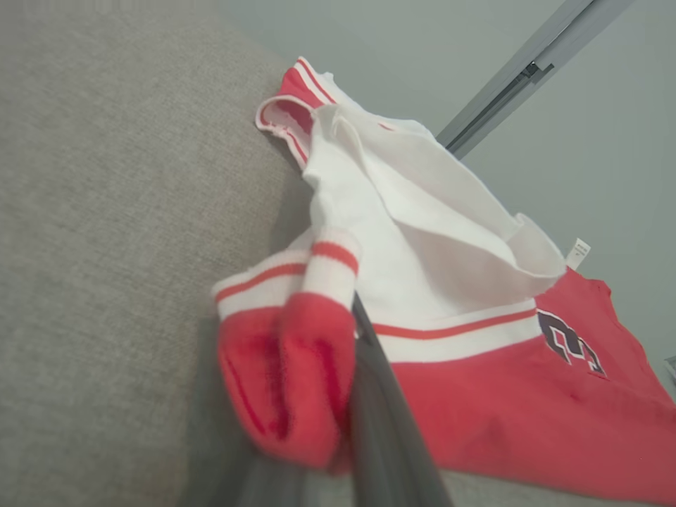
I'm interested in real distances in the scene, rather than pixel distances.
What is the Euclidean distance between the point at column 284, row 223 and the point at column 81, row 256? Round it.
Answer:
Approximately 3 inches.
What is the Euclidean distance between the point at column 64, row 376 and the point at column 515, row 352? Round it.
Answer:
Approximately 6 inches.
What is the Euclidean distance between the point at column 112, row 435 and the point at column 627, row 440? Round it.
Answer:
Approximately 10 inches.
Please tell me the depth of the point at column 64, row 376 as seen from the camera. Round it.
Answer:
Around 3 inches.
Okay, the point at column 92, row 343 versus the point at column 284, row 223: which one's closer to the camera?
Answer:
Looks like the point at column 92, row 343.
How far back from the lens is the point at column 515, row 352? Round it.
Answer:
Roughly 6 inches from the viewpoint.
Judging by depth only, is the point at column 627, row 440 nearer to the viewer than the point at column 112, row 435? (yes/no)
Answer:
no
